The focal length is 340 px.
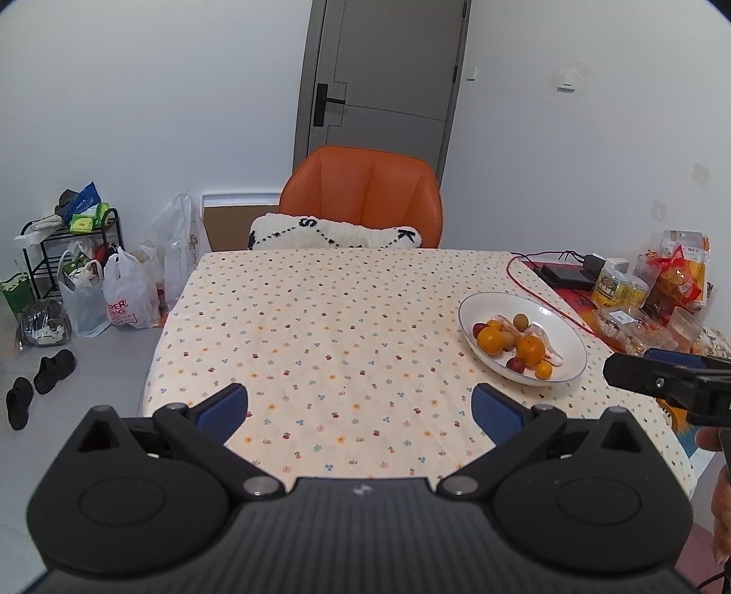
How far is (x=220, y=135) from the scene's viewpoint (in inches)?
57.67

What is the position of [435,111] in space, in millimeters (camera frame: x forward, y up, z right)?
(1686, 1113, 424)

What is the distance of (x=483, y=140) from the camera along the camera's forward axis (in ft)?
4.95

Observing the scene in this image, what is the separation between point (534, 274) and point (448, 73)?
152.3 cm

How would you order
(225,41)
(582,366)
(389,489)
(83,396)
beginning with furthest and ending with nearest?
(225,41) > (83,396) > (582,366) > (389,489)

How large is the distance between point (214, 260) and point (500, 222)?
51.87 inches

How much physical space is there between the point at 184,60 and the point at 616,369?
6.231 ft

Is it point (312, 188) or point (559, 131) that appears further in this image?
point (559, 131)

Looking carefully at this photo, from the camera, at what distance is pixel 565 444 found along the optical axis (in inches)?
3.08

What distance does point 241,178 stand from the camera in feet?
5.34

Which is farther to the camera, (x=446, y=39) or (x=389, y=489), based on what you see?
(x=446, y=39)

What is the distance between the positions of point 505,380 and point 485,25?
6.163 feet

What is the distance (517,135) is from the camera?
50.09 inches

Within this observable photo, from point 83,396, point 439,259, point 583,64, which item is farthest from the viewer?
point 83,396

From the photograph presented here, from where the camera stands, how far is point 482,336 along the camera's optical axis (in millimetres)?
430

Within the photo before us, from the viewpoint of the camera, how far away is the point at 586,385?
41.1 cm

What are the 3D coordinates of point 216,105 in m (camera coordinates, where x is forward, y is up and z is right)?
(1.371, 0.997, -0.720)

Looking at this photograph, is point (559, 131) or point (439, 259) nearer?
point (439, 259)

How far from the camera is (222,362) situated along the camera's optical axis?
1.224 feet

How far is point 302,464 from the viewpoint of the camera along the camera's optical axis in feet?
0.92

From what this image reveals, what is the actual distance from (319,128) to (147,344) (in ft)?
4.49

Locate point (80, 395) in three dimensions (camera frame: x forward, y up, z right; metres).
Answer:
(1.036, -0.379, -1.192)

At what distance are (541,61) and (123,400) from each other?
2.24 metres
